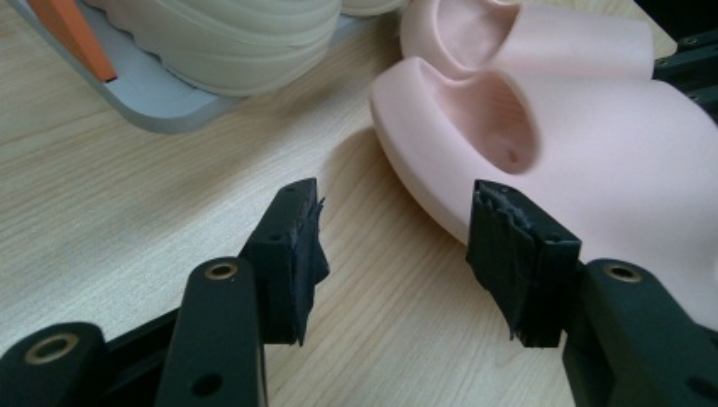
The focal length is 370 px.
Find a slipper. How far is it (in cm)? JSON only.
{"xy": [469, 36], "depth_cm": 22.2}
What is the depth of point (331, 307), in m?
0.163
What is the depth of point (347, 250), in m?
0.177
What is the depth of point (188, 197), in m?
0.160
